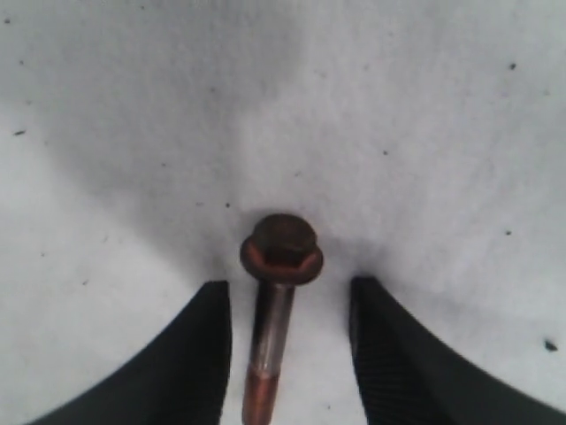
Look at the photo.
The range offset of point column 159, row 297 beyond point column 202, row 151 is 0.021 m.
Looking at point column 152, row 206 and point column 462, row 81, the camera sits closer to point column 462, row 81.
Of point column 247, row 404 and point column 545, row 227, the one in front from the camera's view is point column 545, row 227.
